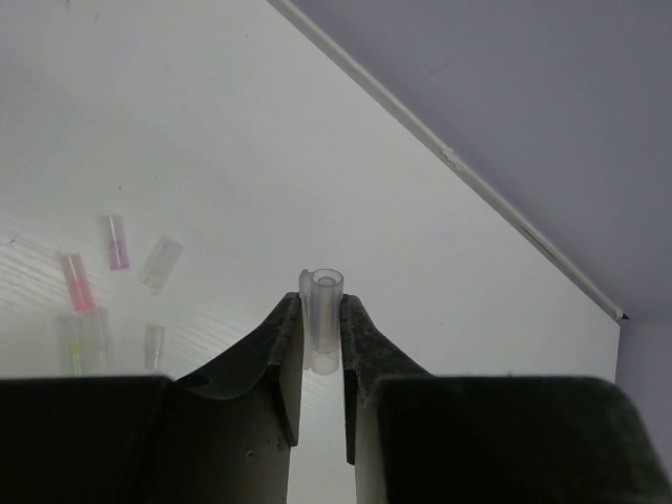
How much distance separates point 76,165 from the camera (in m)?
0.29

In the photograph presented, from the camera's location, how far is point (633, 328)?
2.575 feet

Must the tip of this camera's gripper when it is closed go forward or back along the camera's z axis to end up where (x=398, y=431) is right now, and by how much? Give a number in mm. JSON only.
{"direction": "back", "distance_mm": 116}

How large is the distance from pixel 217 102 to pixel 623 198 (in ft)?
1.64

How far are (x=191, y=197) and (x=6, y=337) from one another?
0.515ft

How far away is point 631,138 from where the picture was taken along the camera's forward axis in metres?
0.43

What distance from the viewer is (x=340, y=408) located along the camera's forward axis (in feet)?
1.30

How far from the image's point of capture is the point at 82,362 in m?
0.28

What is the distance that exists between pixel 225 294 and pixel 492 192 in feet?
1.36

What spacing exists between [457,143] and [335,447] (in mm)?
393

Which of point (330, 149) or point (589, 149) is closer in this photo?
point (330, 149)

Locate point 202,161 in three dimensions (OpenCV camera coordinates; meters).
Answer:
(-0.116, -0.082, 0.347)

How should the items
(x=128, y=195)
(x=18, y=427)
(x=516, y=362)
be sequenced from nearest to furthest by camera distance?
(x=18, y=427) < (x=128, y=195) < (x=516, y=362)

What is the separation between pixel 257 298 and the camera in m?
0.36

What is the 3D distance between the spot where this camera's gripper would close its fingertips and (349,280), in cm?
27.2

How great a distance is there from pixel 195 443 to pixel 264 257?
0.33 m

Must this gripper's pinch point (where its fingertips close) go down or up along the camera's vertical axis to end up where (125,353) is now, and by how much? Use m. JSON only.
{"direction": "down", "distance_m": 0.054}

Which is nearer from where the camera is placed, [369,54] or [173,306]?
[173,306]

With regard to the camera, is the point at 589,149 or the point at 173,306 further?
the point at 589,149

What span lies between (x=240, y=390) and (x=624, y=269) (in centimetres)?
76.1

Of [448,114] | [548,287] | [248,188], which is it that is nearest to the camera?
[248,188]

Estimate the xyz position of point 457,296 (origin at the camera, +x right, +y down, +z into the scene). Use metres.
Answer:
(0.147, 0.048, 0.511)

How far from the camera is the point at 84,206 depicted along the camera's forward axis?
0.964ft

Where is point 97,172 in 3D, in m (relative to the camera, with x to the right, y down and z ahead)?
(-0.179, -0.063, 0.301)

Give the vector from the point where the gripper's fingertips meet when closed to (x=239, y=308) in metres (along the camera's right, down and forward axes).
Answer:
(-0.079, 0.027, 0.202)

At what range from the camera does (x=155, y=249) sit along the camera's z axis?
319 mm

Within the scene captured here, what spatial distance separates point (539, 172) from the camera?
0.53m
